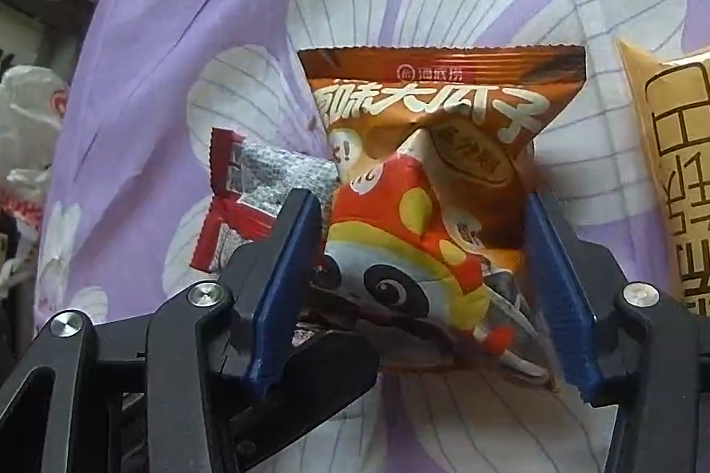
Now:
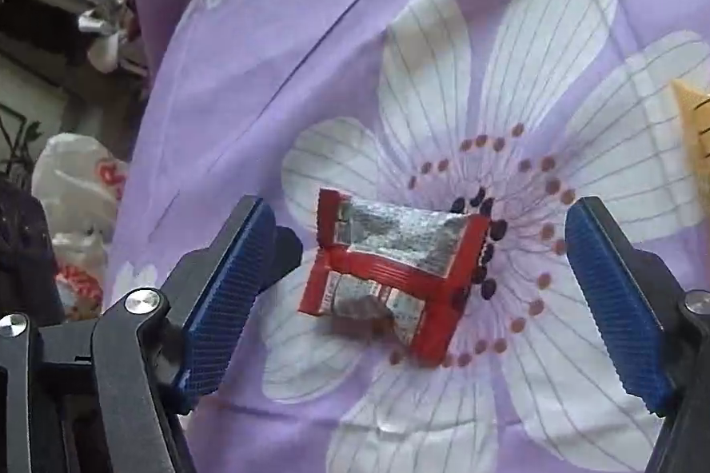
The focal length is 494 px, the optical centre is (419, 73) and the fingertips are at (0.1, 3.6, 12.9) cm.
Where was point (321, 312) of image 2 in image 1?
[211, 270]
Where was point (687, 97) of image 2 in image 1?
[639, 66]
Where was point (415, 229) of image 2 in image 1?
[303, 183]
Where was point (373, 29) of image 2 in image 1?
out of view
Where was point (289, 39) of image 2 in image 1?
out of view
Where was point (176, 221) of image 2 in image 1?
[97, 157]
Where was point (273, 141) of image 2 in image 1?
[182, 72]
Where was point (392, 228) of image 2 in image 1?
[279, 179]
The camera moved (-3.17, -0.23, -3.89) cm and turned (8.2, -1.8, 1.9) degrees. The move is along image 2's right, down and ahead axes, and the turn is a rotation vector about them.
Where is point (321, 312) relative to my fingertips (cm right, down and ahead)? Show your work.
Match in image 1: (211, 270)
Lens distortion: too large to triangulate
Depth ≈ 20.8 cm
Right of the camera ≈ -4.6 cm
Down from the camera ≈ 11.1 cm
From the fingertips = (right, down, depth) − fingertips = (-4.6, 11.1, 20.8) − (0.1, 3.6, 12.9) = (-4.7, 7.5, 7.9) cm
Between the fingers? no
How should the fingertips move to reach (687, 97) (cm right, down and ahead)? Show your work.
Match in image 1: (639, 66)
Lens distortion: too large to triangulate
Depth ≈ 14.7 cm
Right of the camera ≈ 8.9 cm
Down from the camera ≈ 0.8 cm
From the fingertips = (right, down, depth) − fingertips = (8.9, 0.8, 14.7) − (0.1, 3.6, 12.9) = (8.8, -2.8, 1.8) cm
Between the fingers? no
